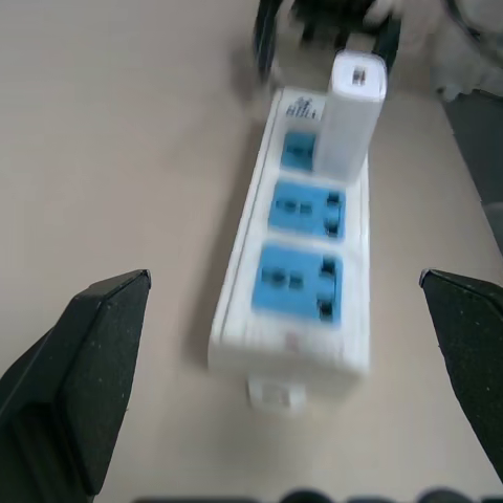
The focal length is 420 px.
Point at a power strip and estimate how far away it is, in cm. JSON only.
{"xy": [290, 324], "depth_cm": 14.8}
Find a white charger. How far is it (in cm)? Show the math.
Location: (357, 88)
Endpoints: (337, 179), (365, 54)
Size in pixels = √((365 - 337)² + (179 - 54)²) = 128 px
Actual size ≈ 5.6 cm
Distance = focal length · actual size / size in pixels = 420 · 5.6 / 128 = 18.4 cm
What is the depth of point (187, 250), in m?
0.21
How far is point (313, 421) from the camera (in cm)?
15.9
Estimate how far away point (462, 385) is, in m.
0.09
